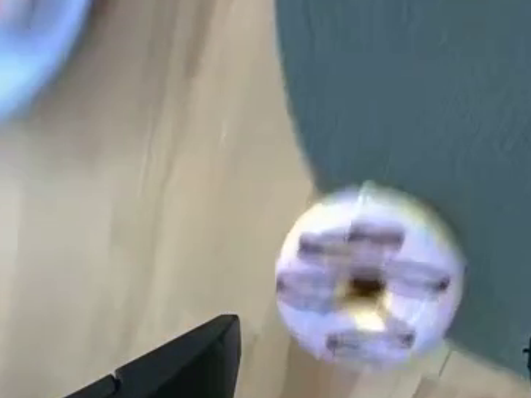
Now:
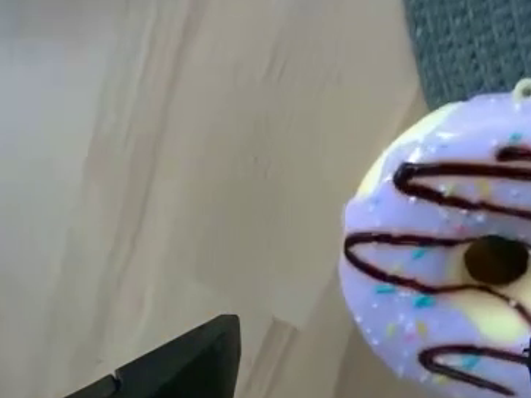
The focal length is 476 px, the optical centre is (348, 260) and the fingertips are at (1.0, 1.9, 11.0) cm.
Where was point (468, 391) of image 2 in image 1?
[358, 365]
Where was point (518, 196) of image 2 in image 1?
[367, 248]
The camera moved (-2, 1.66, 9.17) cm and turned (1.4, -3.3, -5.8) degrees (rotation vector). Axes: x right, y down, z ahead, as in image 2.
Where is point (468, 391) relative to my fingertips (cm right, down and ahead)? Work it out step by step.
Same point in image 1: (358, 365)
Lens distortion: small
With the camera's turn undone = (358, 365) rotated by (-1.4, 3.3, 5.8) degrees = (374, 379)
Shift in x = 374 - 468 = -94 px
Pixels from centre = 374 - 348 = 26 px
Depth = (focal length * move right - pixels from centre * move ahead) / shift = (476 * (-2) - 26 * 9.17) / (-94) = (-952 - 238.42) / (-94) = -1190.42 / (-94) = 12.7 cm
Right of the camera = (x - centre x) * depth / focal length = (468 - 348) * 12.7 / 476 = 3.2 cm
Down from the camera = (y - centre y) * depth / focal length = (391 - 260) * 12.7 / 476 = 3.5 cm
From the fingertips = (right, down, depth) - fingertips = (3.2, 3.5, 12.7) - (1.0, 1.9, 11.0) = (2.2, 1.6, 1.7) cm
Would the fingertips close on that exact spot? no
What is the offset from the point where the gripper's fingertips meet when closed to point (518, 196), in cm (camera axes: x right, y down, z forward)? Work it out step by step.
Same point in image 1: (367, 248)
Lens distortion: small
With the camera's turn undone = (367, 248) rotated by (-1.4, 3.3, 5.8) degrees = (395, 263)
Shift in x = 395 - 518 = -123 px
Pixels from centre = 395 - 348 = 47 px
Depth = (focal length * move right - pixels from centre * move ahead) / shift = (476 * (-2) - 47 * 9.17) / (-123) = (-952 - 430.99) / (-123) = -1382.99 / (-123) = 11.2 cm
Right of the camera = (x - centre x) * depth / focal length = (518 - 348) * 11.2 / 476 = 4.0 cm
Down from the camera = (y - centre y) * depth / focal length = (196 - 260) * 11.2 / 476 = -1.5 cm
From the fingertips = (right, down, depth) - fingertips = (4.0, -1.5, 11.2) - (1.0, 1.9, 11.0) = (3.0, -3.4, 0.2) cm
Would the fingertips close on that exact spot? no
